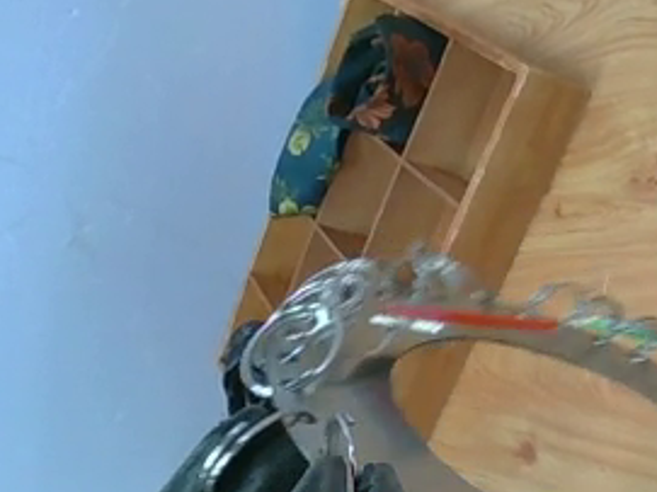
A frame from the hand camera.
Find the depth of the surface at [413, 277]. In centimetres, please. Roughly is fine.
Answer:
20
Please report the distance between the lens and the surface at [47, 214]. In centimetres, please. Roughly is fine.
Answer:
82
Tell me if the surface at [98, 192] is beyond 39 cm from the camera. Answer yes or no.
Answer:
Yes.
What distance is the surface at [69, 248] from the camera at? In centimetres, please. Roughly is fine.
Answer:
82
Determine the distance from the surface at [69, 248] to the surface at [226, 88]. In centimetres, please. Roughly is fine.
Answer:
20
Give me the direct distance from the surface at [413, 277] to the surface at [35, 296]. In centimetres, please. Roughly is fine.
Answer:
67
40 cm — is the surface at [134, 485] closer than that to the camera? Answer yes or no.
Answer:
No.
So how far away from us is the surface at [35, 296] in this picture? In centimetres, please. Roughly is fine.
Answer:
81
